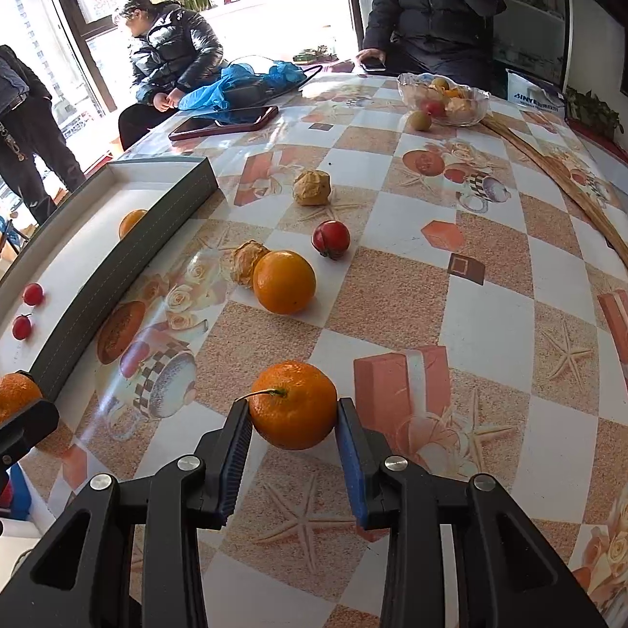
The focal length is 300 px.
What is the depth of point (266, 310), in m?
0.177
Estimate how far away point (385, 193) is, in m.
0.211
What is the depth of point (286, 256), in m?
0.156
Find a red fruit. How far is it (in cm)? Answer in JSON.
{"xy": [331, 238], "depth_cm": 17.2}
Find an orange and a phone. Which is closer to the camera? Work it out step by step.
Orange: pixel (293, 417), depth ≈ 10.2 cm
Phone: pixel (232, 121), depth ≈ 33.6 cm
Compare the depths: 10.2 < 33.6
Answer: orange
